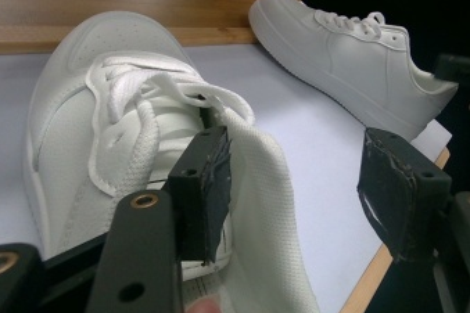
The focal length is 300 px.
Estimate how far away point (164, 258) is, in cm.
5.7
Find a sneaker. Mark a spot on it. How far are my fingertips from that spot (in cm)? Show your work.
Where the fingertips would meet: at (290, 142), depth ≈ 10.8 cm
Sneaker: at (345, 54), depth ≈ 35.7 cm
Forward = object depth - fingertip depth = 35.7 - 10.8 = 24.9 cm
Right of the fingertips ≈ 7.7 cm
Down from the fingertips ≈ -11.5 cm
Total distance = √(forward² + right² + down²) = √(24.9² + 7.7² + (-11.5)²) = 28.5 cm
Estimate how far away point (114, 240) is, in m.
0.061
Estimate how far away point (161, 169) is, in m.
0.129
